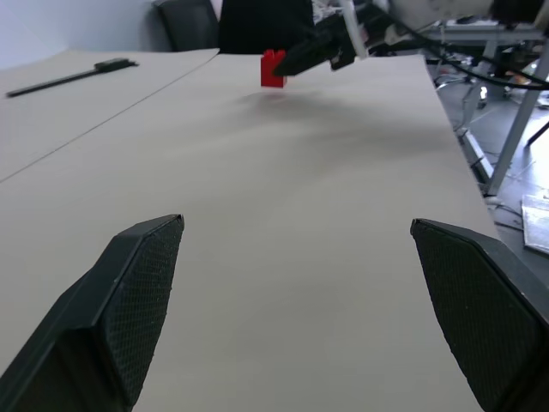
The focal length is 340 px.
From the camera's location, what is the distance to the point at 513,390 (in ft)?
0.201

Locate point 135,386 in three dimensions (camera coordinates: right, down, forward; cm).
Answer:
(-2.8, 3.6, 6.7)

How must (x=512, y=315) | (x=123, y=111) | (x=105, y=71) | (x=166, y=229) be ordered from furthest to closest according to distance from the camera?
(x=105, y=71) → (x=123, y=111) → (x=166, y=229) → (x=512, y=315)

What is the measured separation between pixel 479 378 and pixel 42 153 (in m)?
0.433

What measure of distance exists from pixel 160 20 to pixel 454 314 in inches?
45.28

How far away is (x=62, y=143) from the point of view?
0.385 metres

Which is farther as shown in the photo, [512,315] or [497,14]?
[497,14]

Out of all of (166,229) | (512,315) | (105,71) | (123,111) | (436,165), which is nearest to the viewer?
(512,315)

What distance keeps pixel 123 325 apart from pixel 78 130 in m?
0.432

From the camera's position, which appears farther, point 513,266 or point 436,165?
point 436,165

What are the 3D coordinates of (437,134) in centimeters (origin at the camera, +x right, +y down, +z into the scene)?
(16.8, -7.5, 34.6)

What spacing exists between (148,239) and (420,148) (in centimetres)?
30.5

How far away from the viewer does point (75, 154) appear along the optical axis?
36.1cm

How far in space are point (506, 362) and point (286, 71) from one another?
0.434m

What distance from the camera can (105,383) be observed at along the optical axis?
0.198ft

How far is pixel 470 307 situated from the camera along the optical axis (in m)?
0.072

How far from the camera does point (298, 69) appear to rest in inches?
17.18

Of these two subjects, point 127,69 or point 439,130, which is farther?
point 127,69

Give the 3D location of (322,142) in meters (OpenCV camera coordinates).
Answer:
(0.048, -0.066, 0.341)

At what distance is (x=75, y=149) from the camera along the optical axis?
0.370 meters

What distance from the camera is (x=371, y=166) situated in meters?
0.298

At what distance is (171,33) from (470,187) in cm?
103.7

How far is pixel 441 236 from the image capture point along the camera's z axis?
86 mm
